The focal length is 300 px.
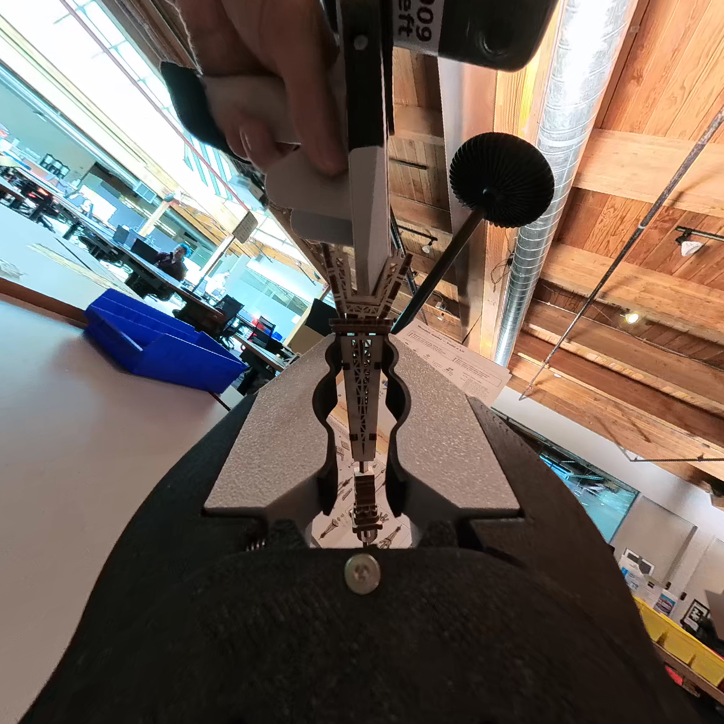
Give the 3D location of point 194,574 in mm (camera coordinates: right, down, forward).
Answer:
(-27, 35, 50)

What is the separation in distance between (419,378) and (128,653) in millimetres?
85

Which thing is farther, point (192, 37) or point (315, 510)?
point (192, 37)

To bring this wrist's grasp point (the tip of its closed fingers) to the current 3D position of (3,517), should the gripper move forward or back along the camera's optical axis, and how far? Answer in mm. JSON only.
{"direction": "forward", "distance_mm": 72}

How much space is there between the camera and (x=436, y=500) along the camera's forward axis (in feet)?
0.21

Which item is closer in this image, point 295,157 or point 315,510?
point 315,510

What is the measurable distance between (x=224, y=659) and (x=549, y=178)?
1.35 meters

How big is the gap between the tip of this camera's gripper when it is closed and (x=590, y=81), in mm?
2014

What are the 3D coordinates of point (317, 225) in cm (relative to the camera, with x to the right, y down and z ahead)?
(-2.5, -7.8, 17.4)

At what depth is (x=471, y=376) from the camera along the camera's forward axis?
725 mm

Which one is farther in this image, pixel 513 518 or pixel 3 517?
pixel 3 517

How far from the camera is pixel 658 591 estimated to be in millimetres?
1603

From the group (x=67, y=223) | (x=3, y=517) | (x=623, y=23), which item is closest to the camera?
(x=3, y=517)

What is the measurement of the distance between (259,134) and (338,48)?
52mm

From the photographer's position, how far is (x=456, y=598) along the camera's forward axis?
47 mm

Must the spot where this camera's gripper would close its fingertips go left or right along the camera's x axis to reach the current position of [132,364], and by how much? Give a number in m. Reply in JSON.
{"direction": "left", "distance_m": 0.445}

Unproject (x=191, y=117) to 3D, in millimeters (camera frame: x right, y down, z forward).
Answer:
(-92, -132, 165)

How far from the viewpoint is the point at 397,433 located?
81 mm

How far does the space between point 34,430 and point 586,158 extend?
3.09 m

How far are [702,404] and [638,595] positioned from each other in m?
4.35

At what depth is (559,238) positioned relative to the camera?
3.23 meters

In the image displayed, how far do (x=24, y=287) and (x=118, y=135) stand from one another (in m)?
6.02

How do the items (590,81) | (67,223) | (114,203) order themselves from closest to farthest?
(590,81) → (67,223) → (114,203)

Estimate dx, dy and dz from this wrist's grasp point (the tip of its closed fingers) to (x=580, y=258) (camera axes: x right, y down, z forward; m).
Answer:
(2.276, -1.070, 3.017)

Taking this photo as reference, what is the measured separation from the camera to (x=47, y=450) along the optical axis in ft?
1.00

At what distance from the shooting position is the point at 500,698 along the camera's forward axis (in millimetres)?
38

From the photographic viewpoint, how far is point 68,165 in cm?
443.1
